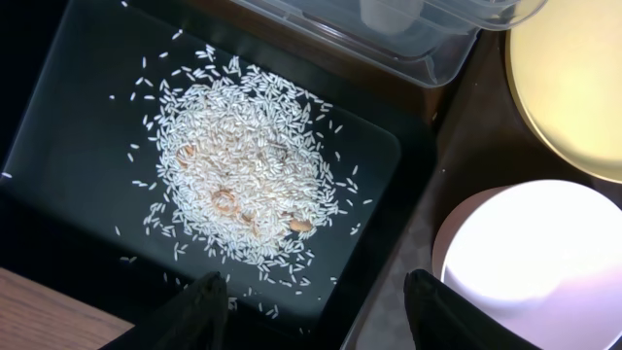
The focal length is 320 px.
Q: How far do the fingertips need to slide left or right to match up with the black tray @ x=70, y=190 (mm)? Tell me briefly.
A: Best guess: 171 millimetres left.
Q: How far does the hand need to go straight ahead to be even with the black tray @ x=70, y=190 (mm)? Tell me briefly.
A: 122 millimetres more.
